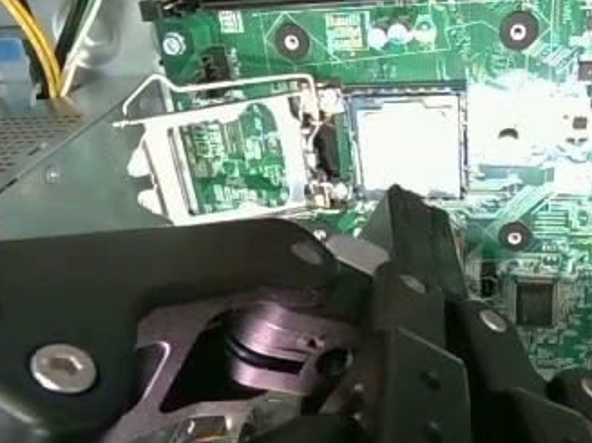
Prompt: Tell me the distance from the viewpoint to the spot at 91,131. Report lengths in mm. Answer in a sentence.
Response: The camera is 241 millimeters from the spot at 91,131.

Prompt: How much distance separates the camera from the spot at 261,78 (mm)? Answer in a sentence.
Response: Its depth is about 258 millimeters.

Prompt: Does the spot at 524,434 fall at a range of less than 200 millimeters from the camera?
Response: Yes

Prompt: what is distance of the spot at 53,46 to the camera
Report lengths in mm. Answer in a sentence.
Response: It's 284 millimeters away.

